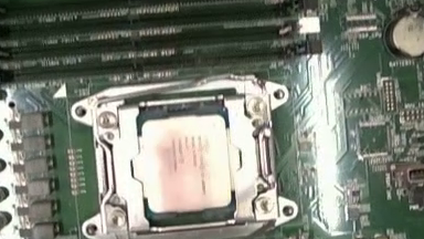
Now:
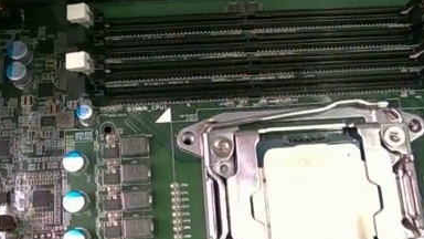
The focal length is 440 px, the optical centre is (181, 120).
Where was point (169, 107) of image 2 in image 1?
[64, 84]
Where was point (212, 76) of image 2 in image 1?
[102, 55]
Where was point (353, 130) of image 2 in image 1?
[222, 101]
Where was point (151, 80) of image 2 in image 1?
[48, 59]
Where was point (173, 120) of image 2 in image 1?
[68, 94]
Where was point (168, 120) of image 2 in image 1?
[63, 95]
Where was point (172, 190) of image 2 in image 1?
[69, 155]
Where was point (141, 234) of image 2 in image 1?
[42, 192]
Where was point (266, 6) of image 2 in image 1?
out of view
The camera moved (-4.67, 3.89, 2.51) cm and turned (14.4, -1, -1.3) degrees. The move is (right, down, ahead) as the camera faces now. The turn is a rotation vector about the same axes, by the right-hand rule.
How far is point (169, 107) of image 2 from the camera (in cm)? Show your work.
In image 1: (64, 84)
Lens distortion: small
Corrected for the turn = (64, 84) rotated by (-14.4, 1, 1.3) degrees = (71, 193)
Parallax in x = 71 − 169 = -98 px
Pixels from centre = 71 − 181 = -110 px
Depth = (focal length × move right − pixels from centre × move ahead) ÷ parallax = (440 × (-4.67) − (-110) × 2.51) ÷ (-98) = (-2054.8 − (-276.1)) ÷ (-98) = -1778.7 ÷ (-98) = 18.2 cm
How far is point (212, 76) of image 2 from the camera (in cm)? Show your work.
In image 1: (102, 55)
Lens distortion: small
Corrected for the turn = (102, 55) rotated by (-14.4, 1, 1.3) degrees = (111, 165)
Parallax in x = 111 − 212 = -101 px
Pixels from centre = 111 − 181 = -70 px
Depth = (focal length × move right − pixels from centre × move ahead) ÷ parallax = (440 × (-4.67) − (-70) × 2.51) ÷ (-101) = (-2054.8 − (-175.7)) ÷ (-101) = -1879.1 ÷ (-101) = 18.6 cm
